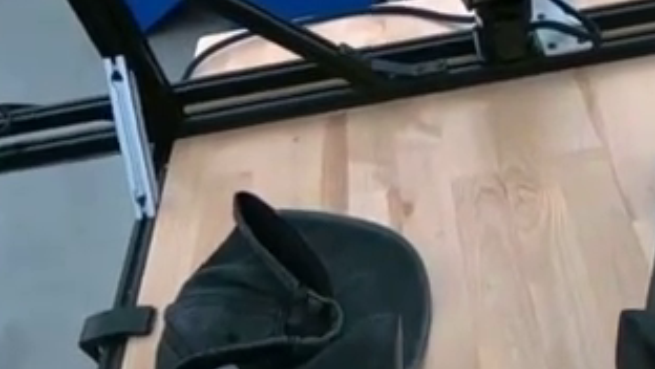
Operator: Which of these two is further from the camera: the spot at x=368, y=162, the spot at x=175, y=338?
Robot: spot at x=368, y=162
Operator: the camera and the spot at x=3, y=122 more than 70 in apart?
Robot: no
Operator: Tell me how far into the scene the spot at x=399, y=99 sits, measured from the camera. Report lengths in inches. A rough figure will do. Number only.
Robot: 28
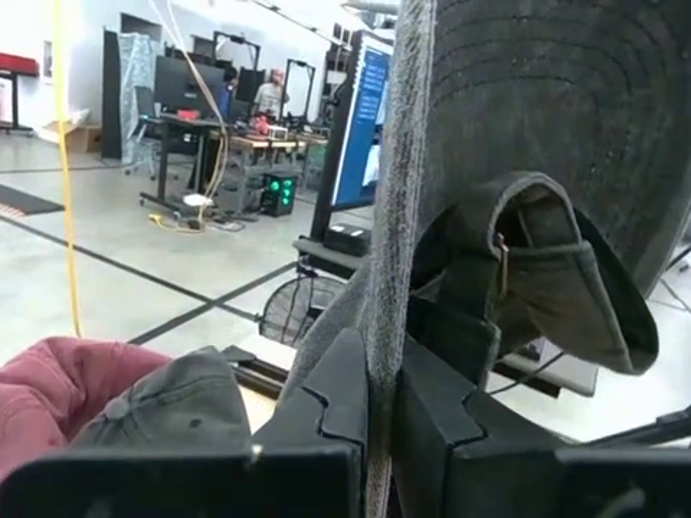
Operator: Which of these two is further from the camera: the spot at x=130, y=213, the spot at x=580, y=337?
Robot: spot at x=130, y=213
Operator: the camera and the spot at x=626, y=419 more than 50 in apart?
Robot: yes
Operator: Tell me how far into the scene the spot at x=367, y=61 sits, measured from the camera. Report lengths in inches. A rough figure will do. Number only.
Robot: 42
